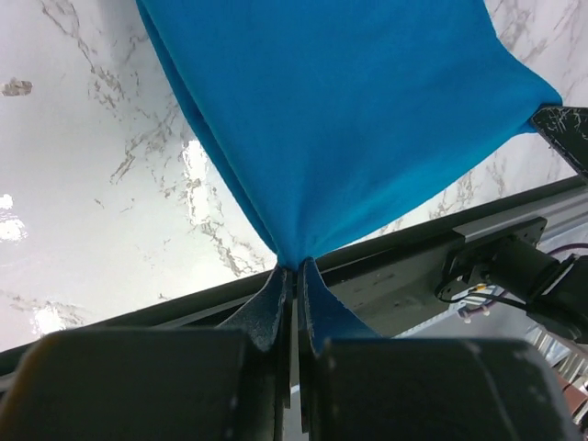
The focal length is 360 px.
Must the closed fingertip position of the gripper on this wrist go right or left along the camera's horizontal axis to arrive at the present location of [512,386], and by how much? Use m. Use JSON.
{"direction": "right", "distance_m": 0.020}

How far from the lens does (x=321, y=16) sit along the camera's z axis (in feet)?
0.633

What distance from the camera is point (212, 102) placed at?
157 millimetres

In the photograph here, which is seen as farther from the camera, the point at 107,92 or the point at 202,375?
the point at 107,92

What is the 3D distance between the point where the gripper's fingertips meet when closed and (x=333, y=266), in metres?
0.179

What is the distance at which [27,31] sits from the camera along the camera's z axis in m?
0.147

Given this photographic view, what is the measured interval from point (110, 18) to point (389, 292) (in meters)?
0.328

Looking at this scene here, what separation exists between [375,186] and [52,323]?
199 millimetres

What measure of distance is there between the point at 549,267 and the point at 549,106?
0.242m

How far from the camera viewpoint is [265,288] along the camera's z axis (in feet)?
0.363

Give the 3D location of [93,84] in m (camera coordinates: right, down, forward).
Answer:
(-0.096, -0.064, 0.166)

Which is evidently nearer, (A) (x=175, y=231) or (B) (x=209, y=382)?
(B) (x=209, y=382)

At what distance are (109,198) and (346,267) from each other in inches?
8.25

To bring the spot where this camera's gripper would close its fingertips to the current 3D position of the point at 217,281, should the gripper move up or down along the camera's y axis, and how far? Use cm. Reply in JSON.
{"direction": "down", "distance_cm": 2.4}

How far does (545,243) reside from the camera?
546mm

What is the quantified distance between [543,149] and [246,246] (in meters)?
0.376

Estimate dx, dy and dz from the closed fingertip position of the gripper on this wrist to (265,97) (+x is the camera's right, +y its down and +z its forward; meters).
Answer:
(-0.014, -0.077, 0.019)

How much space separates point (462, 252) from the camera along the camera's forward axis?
16.00 inches

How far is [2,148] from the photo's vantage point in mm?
159

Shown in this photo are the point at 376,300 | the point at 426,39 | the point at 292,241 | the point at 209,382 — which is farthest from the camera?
the point at 376,300

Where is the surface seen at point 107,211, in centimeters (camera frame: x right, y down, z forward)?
(-10.5, -0.6, 19.6)

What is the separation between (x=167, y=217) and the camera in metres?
0.215

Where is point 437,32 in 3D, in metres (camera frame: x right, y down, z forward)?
(0.086, -0.118, 0.222)

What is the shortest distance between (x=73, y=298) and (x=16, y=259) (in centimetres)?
3.8

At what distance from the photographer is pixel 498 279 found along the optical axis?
0.439 m

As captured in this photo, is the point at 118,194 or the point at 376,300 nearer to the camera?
the point at 118,194

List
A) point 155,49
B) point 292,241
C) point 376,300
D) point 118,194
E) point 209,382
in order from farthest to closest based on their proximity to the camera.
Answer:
point 376,300 > point 118,194 > point 155,49 > point 292,241 > point 209,382
